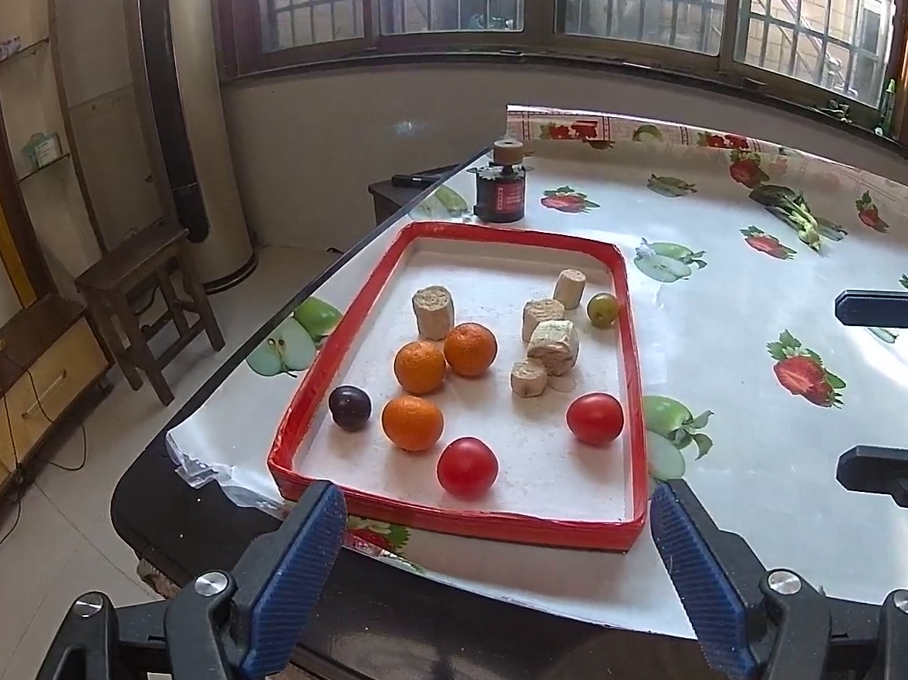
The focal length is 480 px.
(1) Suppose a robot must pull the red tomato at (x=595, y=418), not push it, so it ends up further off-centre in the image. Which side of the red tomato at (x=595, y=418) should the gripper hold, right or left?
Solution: right
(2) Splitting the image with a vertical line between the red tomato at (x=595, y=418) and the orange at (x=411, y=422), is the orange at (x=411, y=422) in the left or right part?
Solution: left
